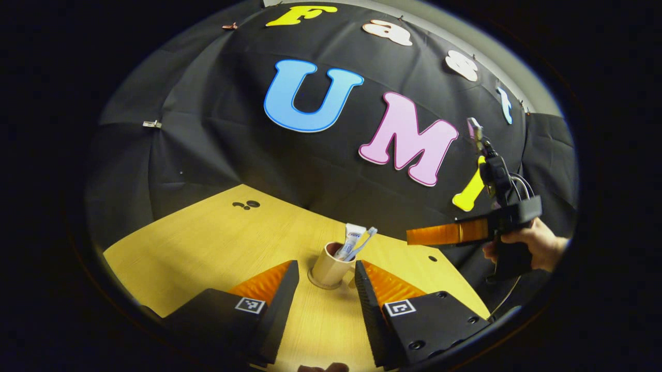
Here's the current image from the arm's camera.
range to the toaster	no toaster in this image
measured depth of the spot at pixel (449, 176)	57.9 centimetres
wooden table position in the image	(207, 248)
beige cup in view	yes
closest to lens, the white toothpaste tube or the spot at pixel (281, 243)	the white toothpaste tube
est. distance the spot at pixel (348, 257) to the spot at pixel (397, 162)	43.1 centimetres
